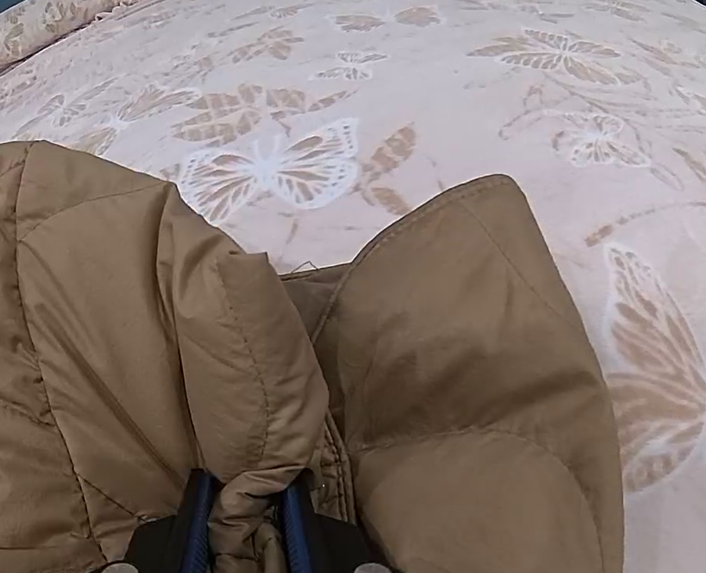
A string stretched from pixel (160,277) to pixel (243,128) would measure 21.7 centimetres.
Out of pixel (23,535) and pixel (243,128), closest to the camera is pixel (23,535).
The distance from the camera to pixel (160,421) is 10.2 centimetres.
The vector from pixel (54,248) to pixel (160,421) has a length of 5.2 centimetres.
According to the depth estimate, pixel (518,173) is 22.0 centimetres from the camera.
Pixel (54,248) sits 10.4 centimetres from the camera.
